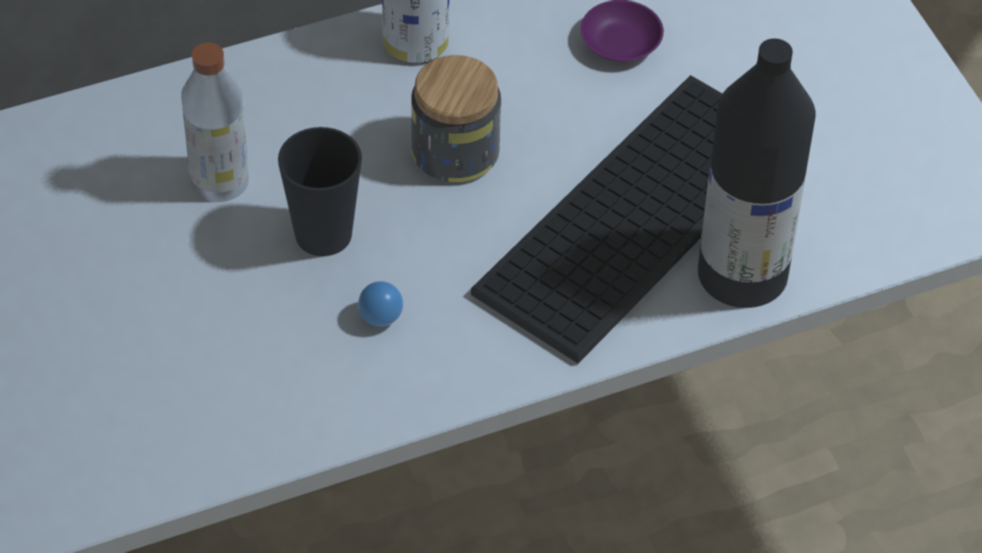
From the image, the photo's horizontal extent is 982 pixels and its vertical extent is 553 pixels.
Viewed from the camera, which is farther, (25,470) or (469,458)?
(469,458)

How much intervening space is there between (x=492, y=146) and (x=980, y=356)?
93.2 cm

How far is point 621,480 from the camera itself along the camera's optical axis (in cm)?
316.8

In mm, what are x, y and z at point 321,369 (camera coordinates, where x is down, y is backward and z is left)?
(87, -2494, 159)

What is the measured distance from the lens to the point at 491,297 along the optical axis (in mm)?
2533

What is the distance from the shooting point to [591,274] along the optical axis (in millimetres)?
2553

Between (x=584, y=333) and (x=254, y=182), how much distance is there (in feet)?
1.238

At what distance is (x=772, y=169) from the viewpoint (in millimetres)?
2390

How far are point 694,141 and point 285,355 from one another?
1.551 feet

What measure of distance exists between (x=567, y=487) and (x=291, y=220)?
2.398 ft

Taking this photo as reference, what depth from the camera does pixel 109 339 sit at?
251.1 cm

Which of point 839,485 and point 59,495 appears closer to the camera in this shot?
point 59,495

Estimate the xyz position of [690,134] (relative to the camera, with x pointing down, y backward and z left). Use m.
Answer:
(-0.141, -2.662, -0.199)

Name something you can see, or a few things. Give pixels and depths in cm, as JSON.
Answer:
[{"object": "bottle", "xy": [214, 127], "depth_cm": 253.3}]

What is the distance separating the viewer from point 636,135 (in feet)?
8.741

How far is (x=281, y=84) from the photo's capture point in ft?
8.916

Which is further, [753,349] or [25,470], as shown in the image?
[753,349]

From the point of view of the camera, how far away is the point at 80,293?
254.5 cm
